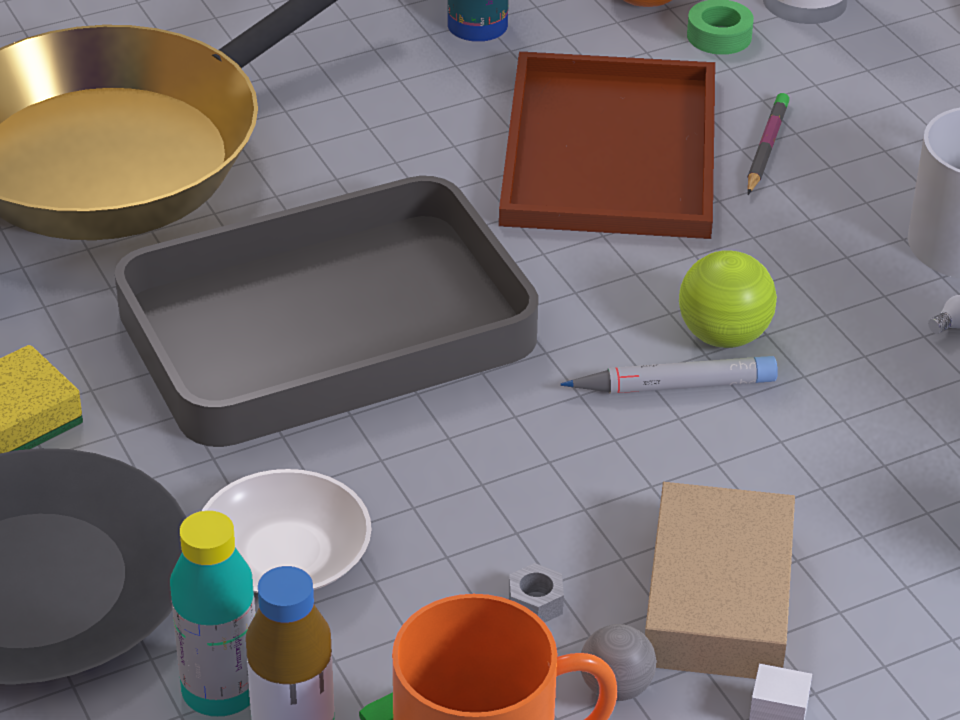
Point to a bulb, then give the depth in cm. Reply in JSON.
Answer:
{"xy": [947, 316], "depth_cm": 166.3}

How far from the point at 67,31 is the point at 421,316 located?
407 millimetres

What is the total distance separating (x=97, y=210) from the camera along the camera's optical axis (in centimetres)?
169.8

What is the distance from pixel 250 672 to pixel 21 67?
69.8 centimetres

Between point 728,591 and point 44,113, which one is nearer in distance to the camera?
point 728,591

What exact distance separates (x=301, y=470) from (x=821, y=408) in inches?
13.96

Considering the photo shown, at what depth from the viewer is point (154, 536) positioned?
59.00 inches

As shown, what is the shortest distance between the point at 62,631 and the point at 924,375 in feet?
1.991

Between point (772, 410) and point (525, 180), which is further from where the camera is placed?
point (525, 180)

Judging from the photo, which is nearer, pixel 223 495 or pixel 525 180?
pixel 223 495

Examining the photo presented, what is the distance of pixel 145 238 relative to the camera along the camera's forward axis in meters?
1.747

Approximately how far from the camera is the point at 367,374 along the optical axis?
1.594 metres

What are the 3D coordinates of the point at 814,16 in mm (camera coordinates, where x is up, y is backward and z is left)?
(281, -1968, -273)

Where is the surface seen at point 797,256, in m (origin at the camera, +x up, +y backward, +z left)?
(0.075, -1.740, -0.229)

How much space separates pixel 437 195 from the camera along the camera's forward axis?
1.751 metres

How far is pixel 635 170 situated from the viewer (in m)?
1.812

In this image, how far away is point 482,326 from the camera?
1.621m

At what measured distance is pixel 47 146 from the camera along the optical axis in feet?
5.985

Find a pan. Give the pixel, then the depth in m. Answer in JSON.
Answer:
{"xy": [125, 123], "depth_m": 1.848}
